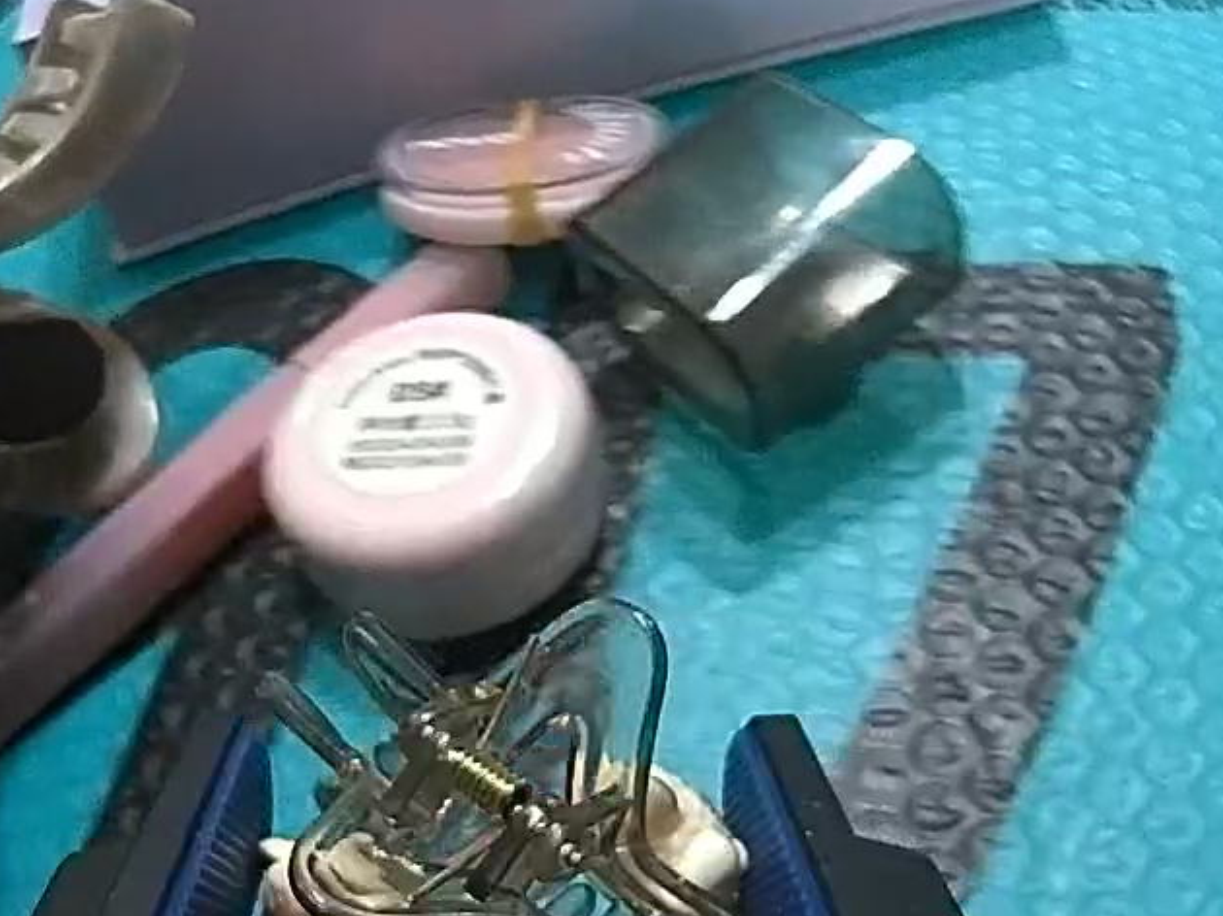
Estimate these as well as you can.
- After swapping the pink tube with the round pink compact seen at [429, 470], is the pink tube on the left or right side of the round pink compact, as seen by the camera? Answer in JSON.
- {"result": "right"}
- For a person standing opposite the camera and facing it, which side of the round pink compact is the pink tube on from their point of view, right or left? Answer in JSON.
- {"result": "right"}
